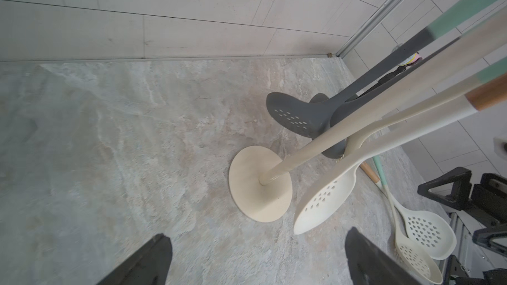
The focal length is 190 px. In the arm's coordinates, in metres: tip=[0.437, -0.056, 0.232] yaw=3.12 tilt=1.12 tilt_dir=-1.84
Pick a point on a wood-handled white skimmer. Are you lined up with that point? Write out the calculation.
Wood-handled white skimmer: at (324, 206)
Going straight down, the gripper lands at: (187, 257)
Error right in the picture ≈ 0.156 m
Error up in the picture ≈ 0.054 m
Picture right, in the arm's axes = (cos(yaw), sin(yaw)) = (cos(3.12), sin(3.12)) = (-1.000, 0.022)
Picture up, in the arm's axes = (-sin(yaw), cos(yaw)) = (-0.022, -1.000)
Move = error right × picture right + error up × picture up = 0.156 × (-1.000, 0.022) + 0.054 × (-0.022, -1.000) = (-0.157, -0.051) m
Goal = tip + move = (0.437, -0.056) + (-0.157, -0.051) = (0.280, -0.107) m
Distance to move = √((-0.157)² + (-0.051)²) = 0.165 m
Lined up (within 0.02 m)? 0.165 ≥ 0.02, so no
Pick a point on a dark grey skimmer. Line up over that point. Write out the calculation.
Dark grey skimmer: at (292, 115)
Going straight down, the gripper lands at: (187, 257)
Error right in the picture ≈ 0.074 m
Error up in the picture ≈ 0.142 m
Picture right, in the arm's axes = (cos(yaw), sin(yaw)) = (cos(3.12), sin(3.12)) = (-1.000, 0.022)
Picture up, in the arm's axes = (-sin(yaw), cos(yaw)) = (-0.022, -1.000)
Move = error right × picture right + error up × picture up = 0.074 × (-1.000, 0.022) + 0.142 × (-0.022, -1.000) = (-0.077, -0.140) m
Goal = tip + move = (0.437, -0.056) + (-0.077, -0.140) = (0.360, -0.196) m
Distance to move = √((-0.077)² + (-0.140)²) = 0.160 m
Already lined up (within 0.02 m)? 0.160 ≥ 0.02, so no
